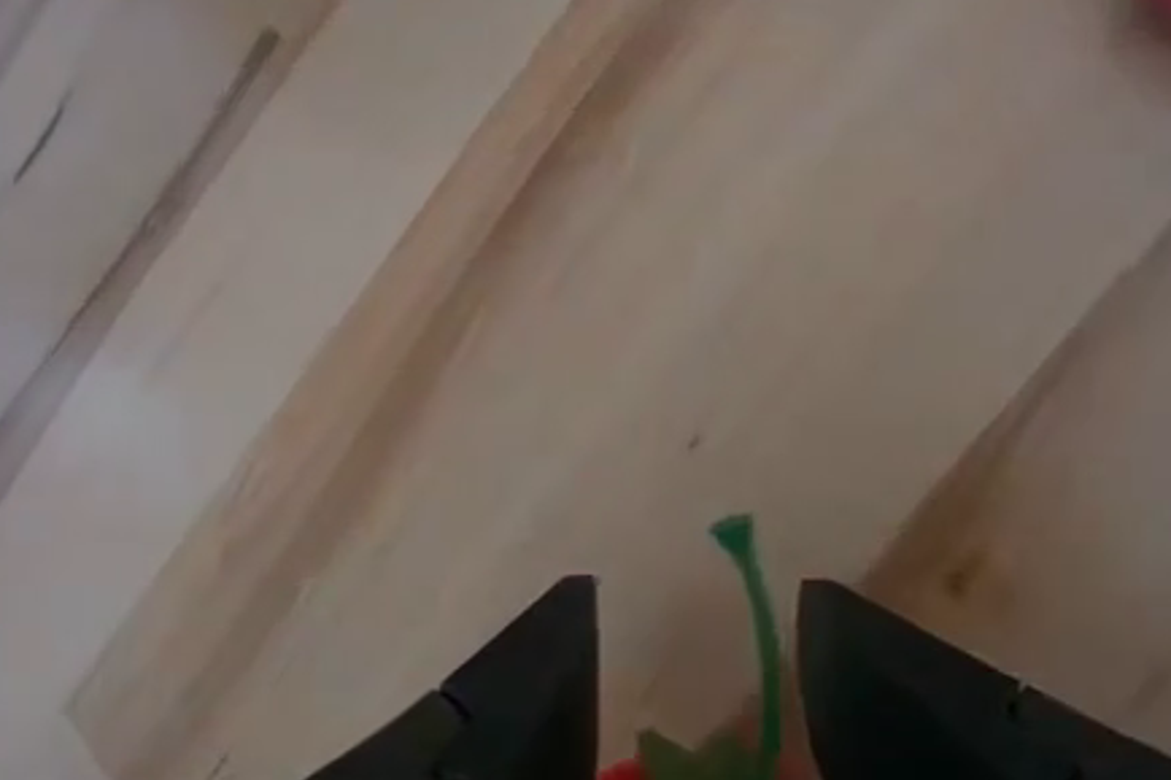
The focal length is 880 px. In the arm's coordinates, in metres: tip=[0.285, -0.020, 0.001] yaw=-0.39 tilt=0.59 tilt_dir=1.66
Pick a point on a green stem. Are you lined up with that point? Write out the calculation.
Green stem: pixel (767, 673)
Going straight down, the gripper lands at: (723, 626)
Gap right in the image ≈ 0.006 m
Gap up in the image ≈ -0.007 m
Image right, in the arm's axes = (cos(yaw), sin(yaw)) = (cos(-0.39), sin(-0.39)) = (0.925, -0.380)
Image up, in the arm's axes = (-sin(yaw), cos(yaw)) = (0.380, 0.925)
Move = gap right × image right + gap up × image up = 0.006 × (0.925, -0.380) + (-0.007) × (0.380, 0.925) = (0.003, -0.009) m
Goal = tip + move = (0.285, -0.020) + (0.003, -0.009) = (0.288, -0.029) m
Distance to move = √(0.003² + (-0.009)²) = 0.009 m
Lined up (within 0.02 m)? 0.009 < 0.02, so yes
